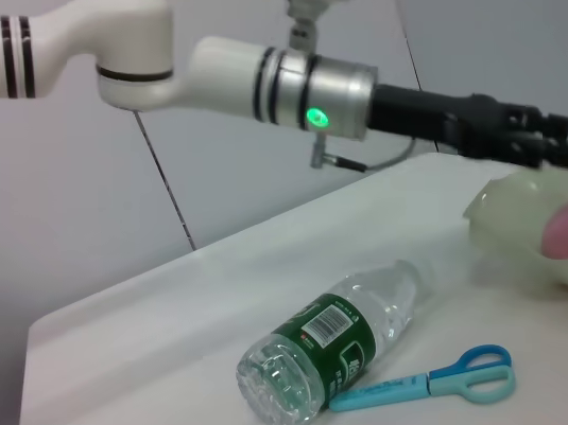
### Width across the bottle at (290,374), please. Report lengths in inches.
2.3

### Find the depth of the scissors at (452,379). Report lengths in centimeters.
41.6

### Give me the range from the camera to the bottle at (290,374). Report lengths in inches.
16.1

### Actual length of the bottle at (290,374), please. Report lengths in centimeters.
16.3

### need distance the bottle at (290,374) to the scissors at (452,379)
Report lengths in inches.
4.1

